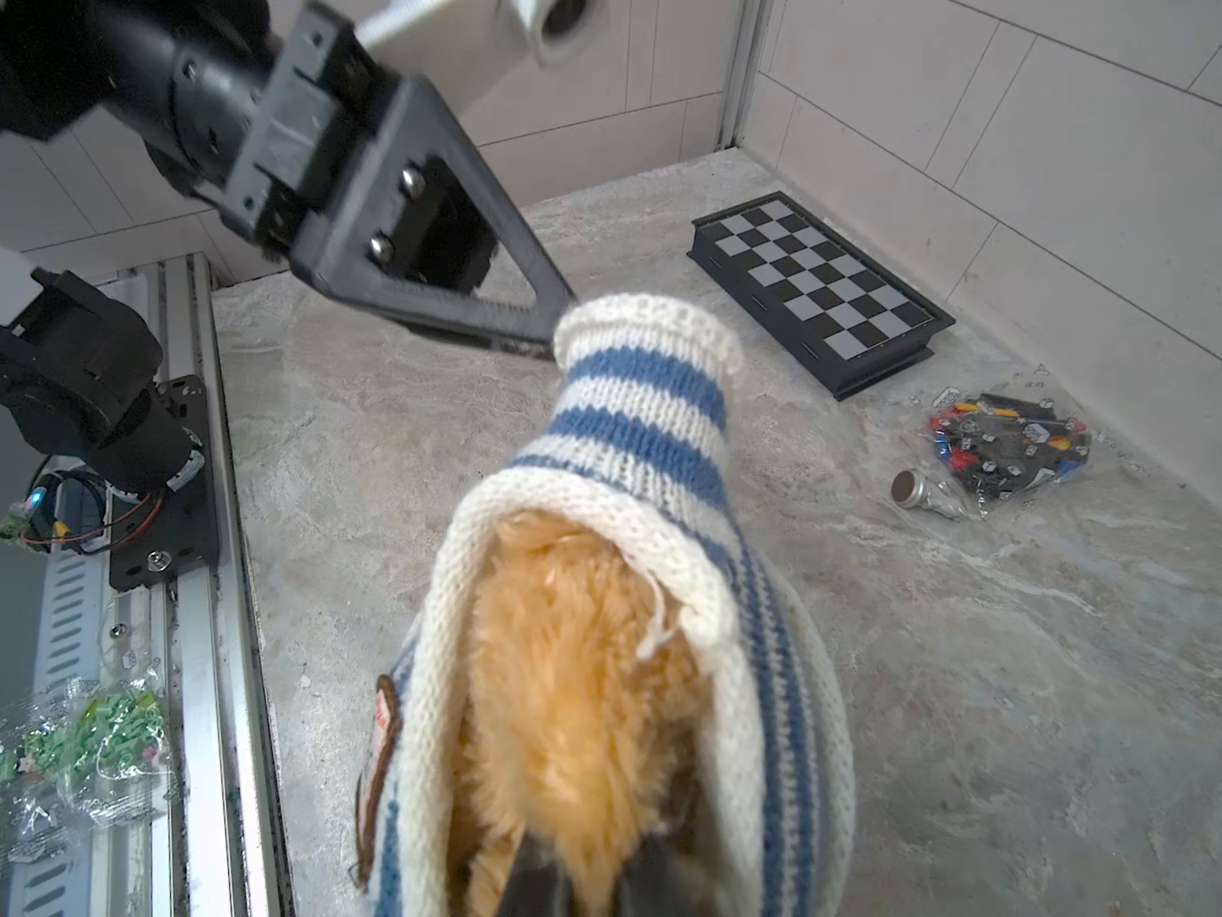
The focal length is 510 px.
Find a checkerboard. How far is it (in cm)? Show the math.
Location: (846, 316)
Edges: (707, 217), (906, 366)
Size in pixels = √((906 − 707)² + (366 − 217)²) = 249 px
Actual size ≈ 25.4 cm
Depth = focal length × actual size / size in pixels = 510 × 25.4 / 249 = 52.0 cm
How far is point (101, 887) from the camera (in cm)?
28.5
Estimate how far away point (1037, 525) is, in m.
0.408
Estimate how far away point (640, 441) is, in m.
0.100
